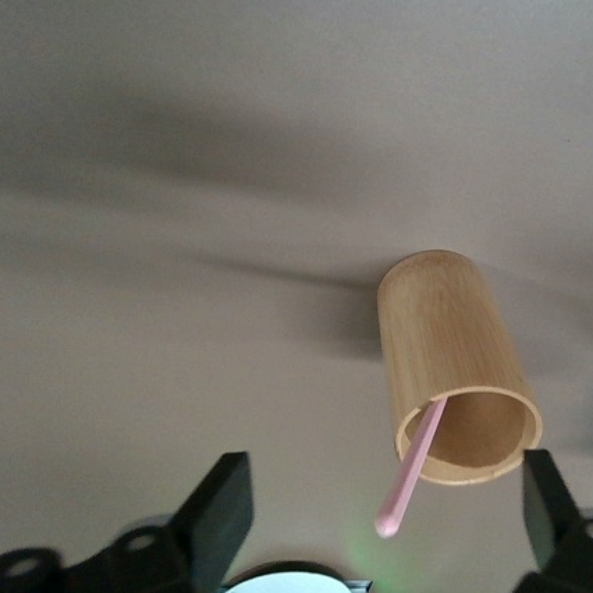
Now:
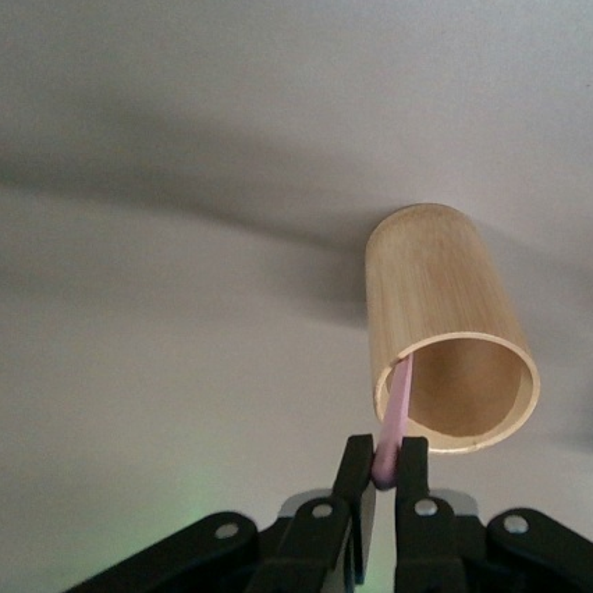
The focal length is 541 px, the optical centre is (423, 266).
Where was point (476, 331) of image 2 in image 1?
[476, 385]
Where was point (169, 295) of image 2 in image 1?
[195, 342]
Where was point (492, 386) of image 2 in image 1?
[497, 419]
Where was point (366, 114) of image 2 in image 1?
[370, 175]
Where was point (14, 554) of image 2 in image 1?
hidden
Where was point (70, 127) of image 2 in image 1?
[100, 203]
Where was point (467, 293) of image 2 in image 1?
[470, 344]
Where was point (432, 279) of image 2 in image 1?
[438, 330]
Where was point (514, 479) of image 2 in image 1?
hidden
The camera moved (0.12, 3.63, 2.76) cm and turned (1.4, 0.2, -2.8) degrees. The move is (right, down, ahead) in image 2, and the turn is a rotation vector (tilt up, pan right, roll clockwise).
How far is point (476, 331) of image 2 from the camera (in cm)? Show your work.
In image 1: (476, 385)
Lens distortion: small
With the camera's turn undone = (476, 385) rotated by (-1.4, -0.2, 2.8) degrees = (468, 401)
Disparity in y = 401 − 331 = 70 px
Pixels from centre = 401 − 266 = 135 px
Depth = (focal length × move down − pixels from centre × move ahead) ÷ disparity = (541 × 3.63 − 135 × 2.76) ÷ 70 = (1963.83 − 372.6) ÷ 70 = 1591.23 ÷ 70 = 22.7 cm
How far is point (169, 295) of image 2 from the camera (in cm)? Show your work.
In image 1: (195, 342)
Lens distortion: small
With the camera's turn undone = (195, 342) rotated by (-1.4, -0.2, 2.8) degrees = (188, 344)
Disparity in y = 344 − 295 = 49 px
Pixels from centre = 344 − 266 = 78 px
Depth = (focal length × move down − pixels from centre × move ahead) ÷ disparity = (541 × 3.63 − 78 × 2.76) ÷ 49 = (1963.83 − 215.28) ÷ 49 = 1748.55 ÷ 49 = 35.7 cm
